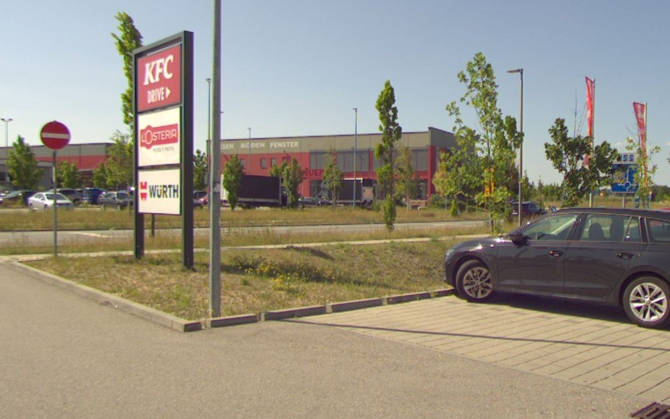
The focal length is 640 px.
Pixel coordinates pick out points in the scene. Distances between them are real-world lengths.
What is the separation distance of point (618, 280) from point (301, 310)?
161 inches

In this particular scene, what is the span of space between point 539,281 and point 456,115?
10.0 metres

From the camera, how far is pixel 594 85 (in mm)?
24448

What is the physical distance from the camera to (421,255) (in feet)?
67.7

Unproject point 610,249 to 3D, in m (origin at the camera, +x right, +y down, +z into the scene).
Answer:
(3.60, 0.50, 8.11)

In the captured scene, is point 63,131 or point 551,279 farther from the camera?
point 63,131

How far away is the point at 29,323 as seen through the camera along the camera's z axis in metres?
7.69

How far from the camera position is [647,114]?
29499 millimetres

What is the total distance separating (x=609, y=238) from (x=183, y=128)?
796cm

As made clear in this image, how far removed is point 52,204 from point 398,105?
97.7ft

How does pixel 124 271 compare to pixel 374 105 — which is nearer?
pixel 124 271

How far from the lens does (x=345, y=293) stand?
10.2 metres

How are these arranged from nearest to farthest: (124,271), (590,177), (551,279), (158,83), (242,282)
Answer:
(551,279)
(242,282)
(124,271)
(158,83)
(590,177)

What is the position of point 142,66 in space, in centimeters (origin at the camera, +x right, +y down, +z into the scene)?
(-400, -290, 1385)

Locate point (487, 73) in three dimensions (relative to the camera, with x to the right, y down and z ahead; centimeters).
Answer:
(443, -376, 1815)

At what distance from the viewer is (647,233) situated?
26.0 feet

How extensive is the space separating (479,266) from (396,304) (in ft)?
4.75

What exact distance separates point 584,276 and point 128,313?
19.5 feet

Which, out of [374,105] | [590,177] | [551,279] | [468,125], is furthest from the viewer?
[374,105]

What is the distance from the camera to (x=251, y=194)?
60730 millimetres

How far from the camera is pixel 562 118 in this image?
21615mm

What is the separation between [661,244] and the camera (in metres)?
7.75

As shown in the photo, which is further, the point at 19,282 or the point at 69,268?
the point at 69,268
